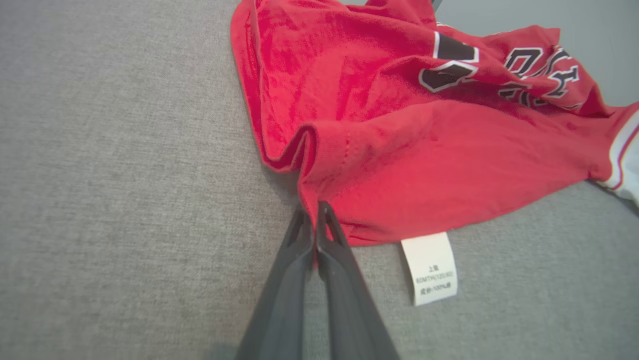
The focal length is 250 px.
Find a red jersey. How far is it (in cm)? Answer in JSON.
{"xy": [424, 150], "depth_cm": 15.4}
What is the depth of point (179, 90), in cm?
14.0
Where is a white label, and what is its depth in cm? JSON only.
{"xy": [432, 267], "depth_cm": 12.1}
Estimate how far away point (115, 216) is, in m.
0.101
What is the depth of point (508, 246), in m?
0.144
